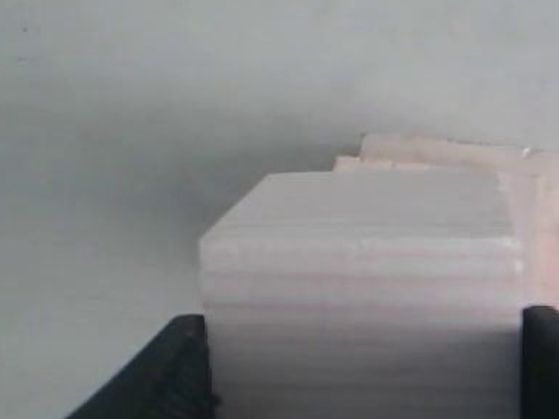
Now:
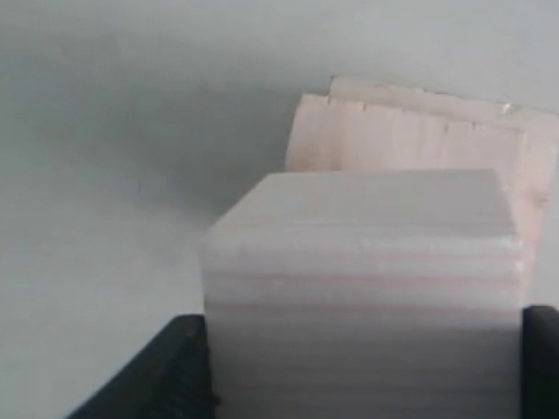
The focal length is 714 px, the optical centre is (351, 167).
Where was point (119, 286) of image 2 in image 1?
hidden
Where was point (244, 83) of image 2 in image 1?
[283, 144]
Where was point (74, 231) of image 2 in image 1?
[134, 292]
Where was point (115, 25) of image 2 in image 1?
[162, 100]
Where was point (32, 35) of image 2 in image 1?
[88, 115]
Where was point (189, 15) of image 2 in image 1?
[229, 86]
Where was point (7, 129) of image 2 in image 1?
[69, 202]
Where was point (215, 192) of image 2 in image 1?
hidden
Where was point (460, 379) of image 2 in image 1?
on the gripper
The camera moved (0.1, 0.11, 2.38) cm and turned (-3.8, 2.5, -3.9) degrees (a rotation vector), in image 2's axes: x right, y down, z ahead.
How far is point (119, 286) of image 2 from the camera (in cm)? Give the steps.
In image 1: hidden, so can't triangulate
Depth ≈ 34.3 cm
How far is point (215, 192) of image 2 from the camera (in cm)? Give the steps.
In image 1: hidden, so can't triangulate
Depth ≈ 33.4 cm
